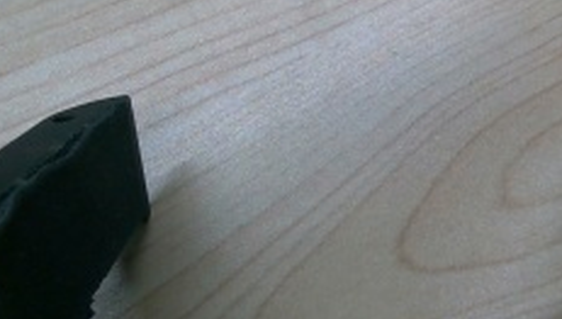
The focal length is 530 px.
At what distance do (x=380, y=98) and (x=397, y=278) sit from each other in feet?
0.11

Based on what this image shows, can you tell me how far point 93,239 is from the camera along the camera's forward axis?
77 millimetres

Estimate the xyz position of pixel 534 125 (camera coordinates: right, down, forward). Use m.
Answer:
(0.049, -0.007, 0.097)

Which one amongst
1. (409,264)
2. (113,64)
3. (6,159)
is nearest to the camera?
(6,159)

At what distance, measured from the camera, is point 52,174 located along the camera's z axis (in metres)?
0.07

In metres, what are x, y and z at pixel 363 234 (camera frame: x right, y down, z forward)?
(0.015, 0.014, 0.095)

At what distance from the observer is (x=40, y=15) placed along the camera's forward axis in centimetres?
11.9

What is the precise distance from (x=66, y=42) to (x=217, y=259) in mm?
57

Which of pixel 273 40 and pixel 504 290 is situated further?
pixel 273 40

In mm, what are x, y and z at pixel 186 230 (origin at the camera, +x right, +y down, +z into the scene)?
(-17, 13, 100)

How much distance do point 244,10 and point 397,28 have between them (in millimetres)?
33

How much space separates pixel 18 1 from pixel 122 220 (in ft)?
0.21

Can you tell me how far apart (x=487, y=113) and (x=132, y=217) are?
0.220 ft

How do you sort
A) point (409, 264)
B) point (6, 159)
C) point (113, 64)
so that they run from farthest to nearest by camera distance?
point (113, 64)
point (409, 264)
point (6, 159)

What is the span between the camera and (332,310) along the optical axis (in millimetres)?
92

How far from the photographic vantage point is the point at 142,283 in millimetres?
98

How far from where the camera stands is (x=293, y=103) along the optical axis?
10.5 centimetres

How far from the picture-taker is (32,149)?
2.87 inches

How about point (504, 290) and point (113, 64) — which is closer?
point (504, 290)

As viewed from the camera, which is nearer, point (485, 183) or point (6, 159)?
point (6, 159)

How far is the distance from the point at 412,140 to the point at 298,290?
0.04 metres

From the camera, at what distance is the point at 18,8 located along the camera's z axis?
0.12m

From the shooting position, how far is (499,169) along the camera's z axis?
95mm
